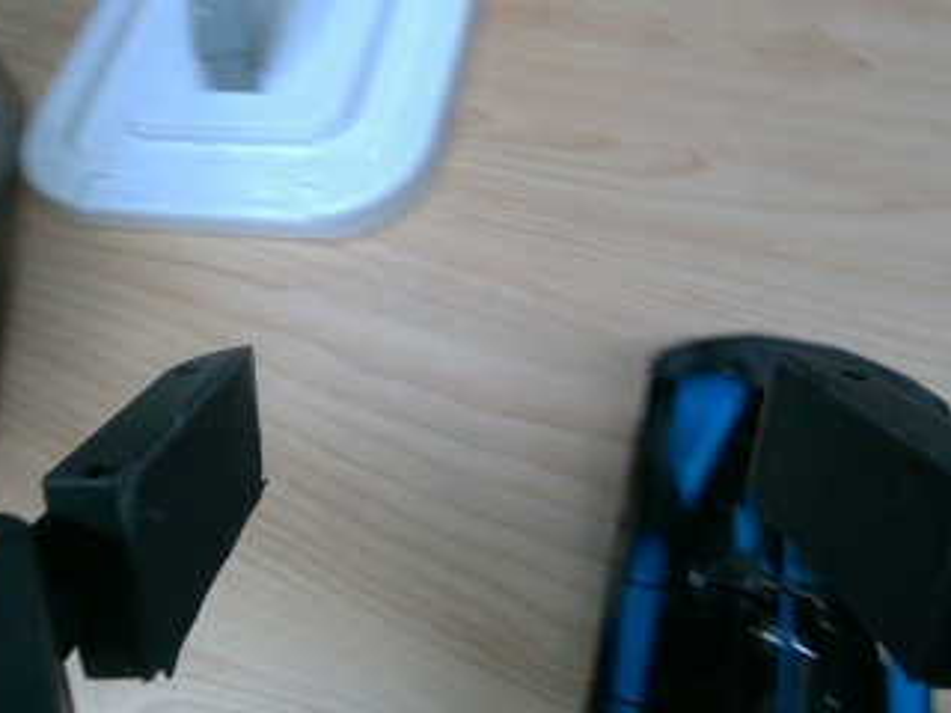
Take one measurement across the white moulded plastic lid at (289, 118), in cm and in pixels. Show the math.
Actual size: about 16.9 cm
Endpoints: (34, 118), (447, 118)
Apparent size = 447 - 34 = 413 px
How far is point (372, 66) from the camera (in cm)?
25.5
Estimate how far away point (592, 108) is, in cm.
24.3
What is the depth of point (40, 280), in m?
0.238
